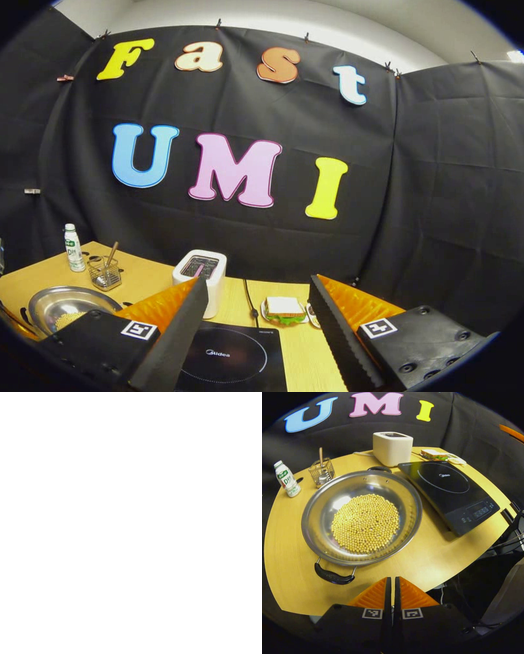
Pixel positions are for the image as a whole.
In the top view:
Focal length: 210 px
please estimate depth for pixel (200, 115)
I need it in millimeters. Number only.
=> 805
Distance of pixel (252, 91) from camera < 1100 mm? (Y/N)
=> Y
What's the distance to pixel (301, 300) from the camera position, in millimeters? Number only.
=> 643
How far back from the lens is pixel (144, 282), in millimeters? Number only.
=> 604
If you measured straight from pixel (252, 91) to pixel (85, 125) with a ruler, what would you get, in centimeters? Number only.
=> 83.6
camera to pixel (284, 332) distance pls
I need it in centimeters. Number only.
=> 45.1
